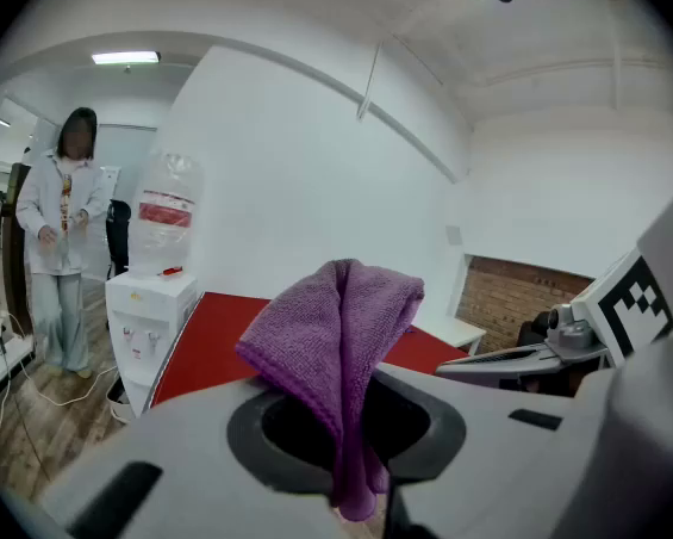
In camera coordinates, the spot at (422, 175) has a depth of 1.37 m.
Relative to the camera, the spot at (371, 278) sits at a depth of 0.11 m.
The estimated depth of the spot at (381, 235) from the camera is 1.27 m.
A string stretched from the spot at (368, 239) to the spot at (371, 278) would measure 1.15 m.
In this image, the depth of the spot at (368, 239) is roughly 1.22 m.
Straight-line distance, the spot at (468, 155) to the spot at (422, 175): 1.01 m.
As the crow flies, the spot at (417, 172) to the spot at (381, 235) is 0.68 m.
